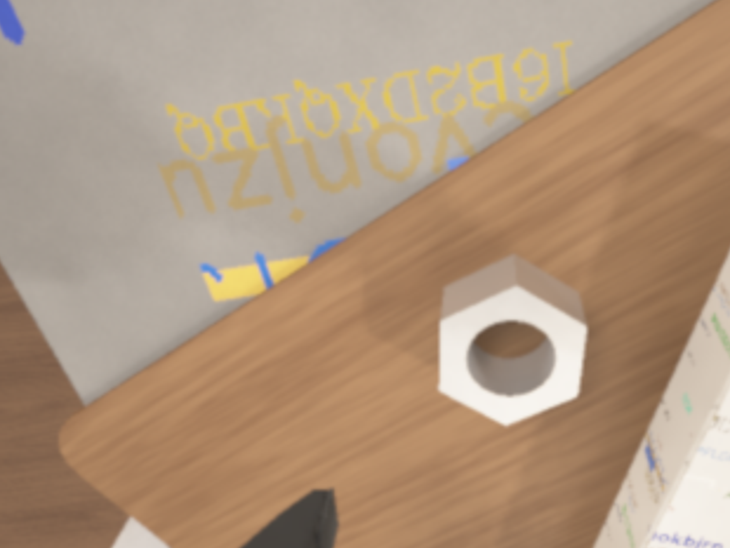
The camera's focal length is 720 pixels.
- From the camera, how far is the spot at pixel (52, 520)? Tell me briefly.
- Maybe 153.4 cm.
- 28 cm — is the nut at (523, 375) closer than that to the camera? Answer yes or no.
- yes
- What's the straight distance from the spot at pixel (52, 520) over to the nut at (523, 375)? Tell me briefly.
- Roughly 159.9 cm in a straight line.
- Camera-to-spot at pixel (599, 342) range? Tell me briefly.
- The camera is 17.2 cm from the spot at pixel (599, 342).
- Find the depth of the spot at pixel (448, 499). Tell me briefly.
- 20.1 cm, roughly.
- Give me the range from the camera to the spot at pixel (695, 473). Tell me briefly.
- Around 15.2 cm.
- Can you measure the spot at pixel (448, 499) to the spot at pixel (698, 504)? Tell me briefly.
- Best guess: 7.2 cm.
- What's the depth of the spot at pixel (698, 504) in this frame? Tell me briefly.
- I'd estimate 15.6 cm.
